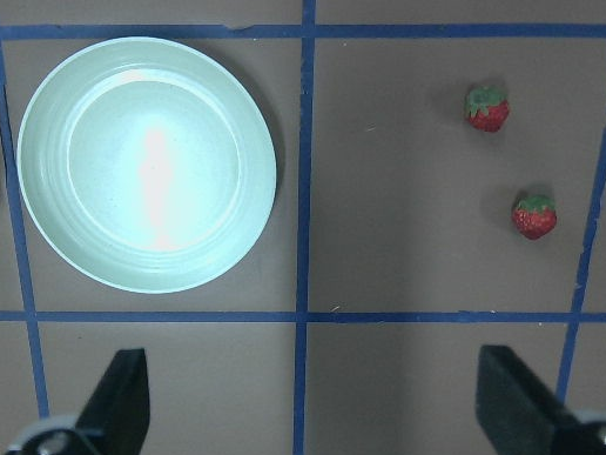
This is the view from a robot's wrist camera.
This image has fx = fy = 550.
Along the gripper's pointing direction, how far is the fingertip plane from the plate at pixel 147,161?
~0.287 metres.

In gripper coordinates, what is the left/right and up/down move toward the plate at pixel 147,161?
Left 0.117 metres / up 0.029 metres.

